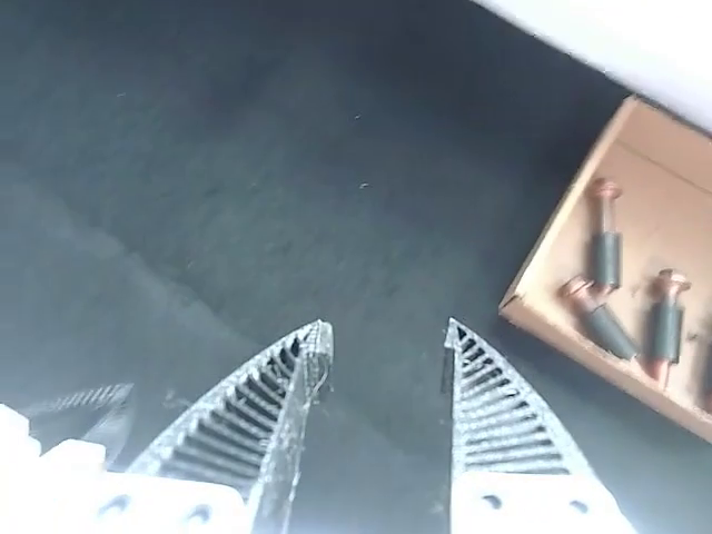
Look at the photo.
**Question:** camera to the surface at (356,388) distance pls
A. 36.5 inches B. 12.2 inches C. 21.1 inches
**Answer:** B

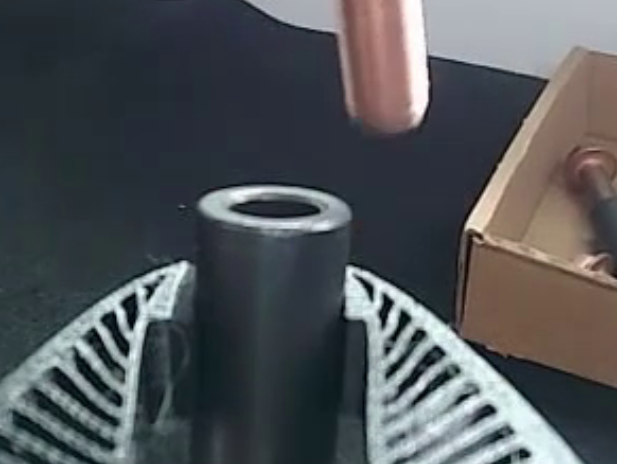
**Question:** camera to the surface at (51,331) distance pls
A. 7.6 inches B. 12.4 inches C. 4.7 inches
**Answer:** B

